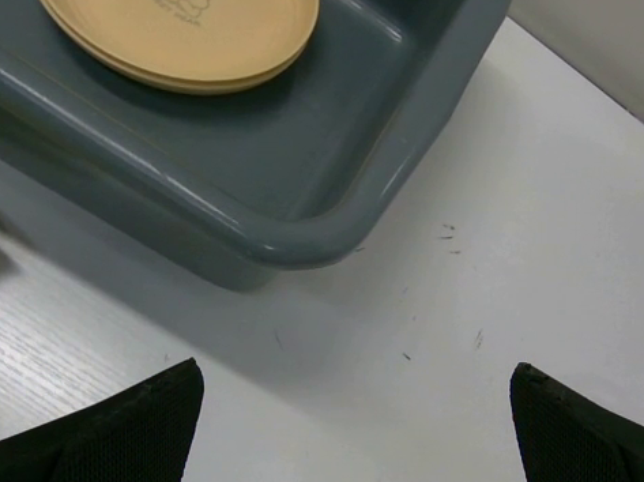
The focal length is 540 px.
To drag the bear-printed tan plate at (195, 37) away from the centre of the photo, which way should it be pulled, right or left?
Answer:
Left.
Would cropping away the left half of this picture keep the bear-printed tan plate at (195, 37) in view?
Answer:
No.
